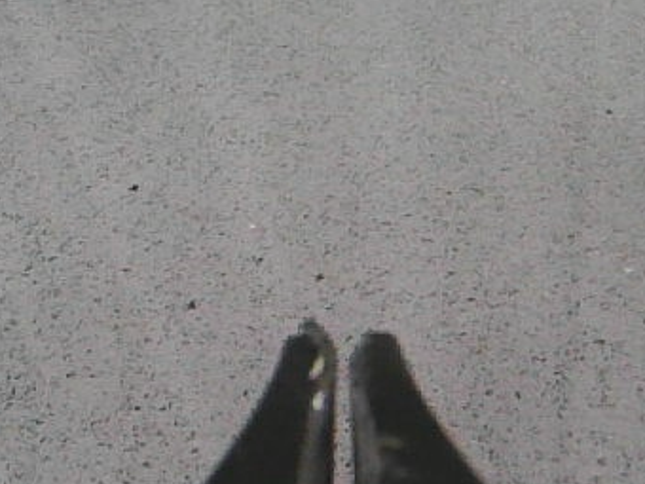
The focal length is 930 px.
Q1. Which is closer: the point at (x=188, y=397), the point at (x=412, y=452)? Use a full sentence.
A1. Between the point at (x=188, y=397) and the point at (x=412, y=452), the one closer to the camera is the point at (x=412, y=452).

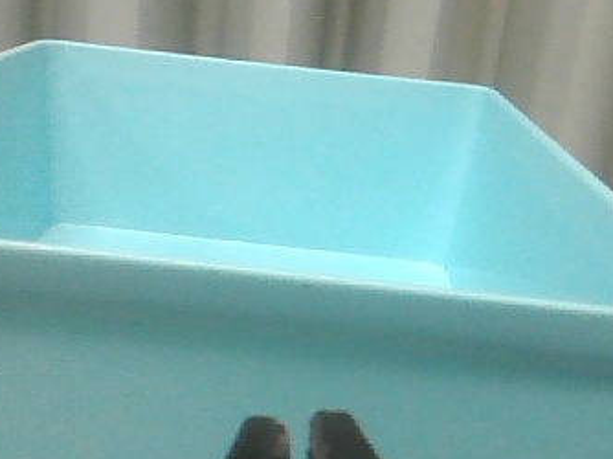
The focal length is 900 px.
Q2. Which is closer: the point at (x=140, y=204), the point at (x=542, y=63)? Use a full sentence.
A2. Between the point at (x=140, y=204) and the point at (x=542, y=63), the one closer to the camera is the point at (x=140, y=204).

